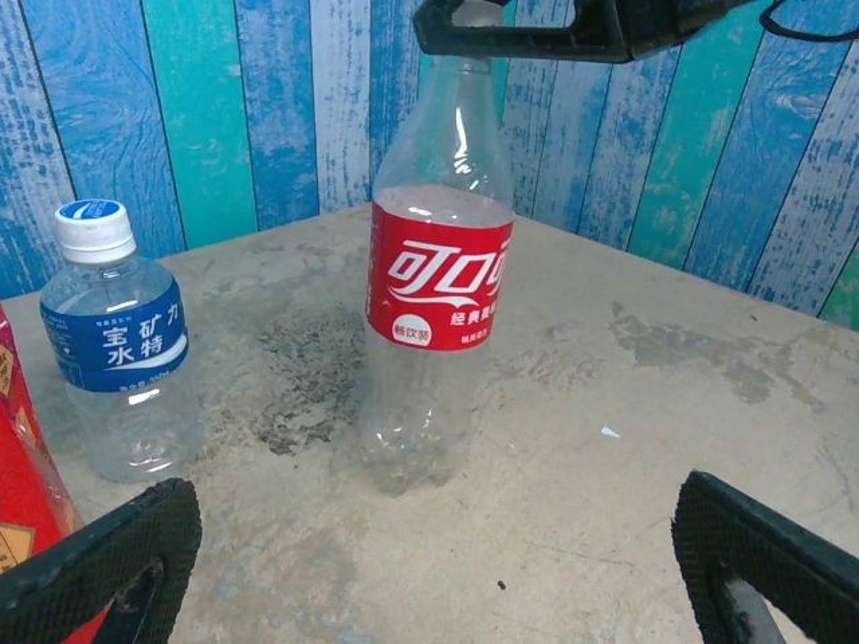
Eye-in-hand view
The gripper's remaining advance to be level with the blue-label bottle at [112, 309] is 15.6 centimetres.
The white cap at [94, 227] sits 22.6 centimetres from the gripper's fingertips.
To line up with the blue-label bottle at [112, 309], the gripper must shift left.
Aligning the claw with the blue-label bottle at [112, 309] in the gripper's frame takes 15.6 centimetres left and 3.5 centimetres down.
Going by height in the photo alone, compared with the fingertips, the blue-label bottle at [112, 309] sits higher.
